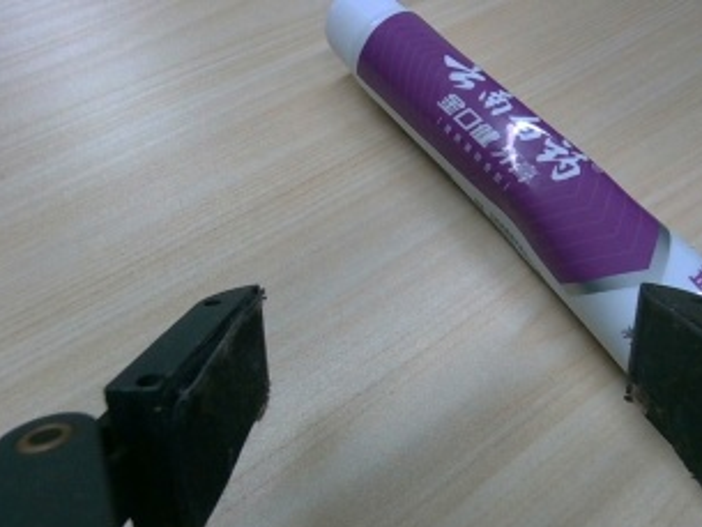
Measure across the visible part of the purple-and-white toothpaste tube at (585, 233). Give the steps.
Actual size ≈ 3.2 cm
Edges: (545, 282), (622, 190)
Size in the image = √((622 - 545)² + (282 - 190)²) = 120 px
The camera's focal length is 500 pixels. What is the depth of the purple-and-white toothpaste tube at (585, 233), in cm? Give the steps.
Depth = focal length · actual size / size in the image = 500 · 3.2 / 120 = 13.3 cm
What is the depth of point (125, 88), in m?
0.18
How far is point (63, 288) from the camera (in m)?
0.14
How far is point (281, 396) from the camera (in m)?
0.13
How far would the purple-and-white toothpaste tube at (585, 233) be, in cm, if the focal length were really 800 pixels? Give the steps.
Depth = focal length · actual size / size in the image = 800 · 3.2 / 120 = 21.3 cm
